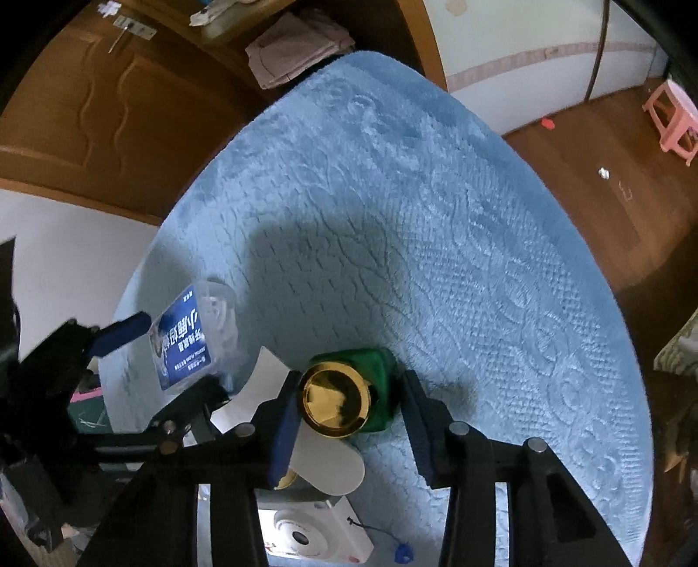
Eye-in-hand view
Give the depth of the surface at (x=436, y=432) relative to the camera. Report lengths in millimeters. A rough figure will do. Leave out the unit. 77
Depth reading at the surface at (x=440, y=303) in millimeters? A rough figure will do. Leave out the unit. 119
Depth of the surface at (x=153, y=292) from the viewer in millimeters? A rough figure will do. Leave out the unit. 227
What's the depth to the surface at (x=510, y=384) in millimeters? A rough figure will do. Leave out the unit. 104
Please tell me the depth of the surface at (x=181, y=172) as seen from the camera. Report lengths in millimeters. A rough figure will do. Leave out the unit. 914
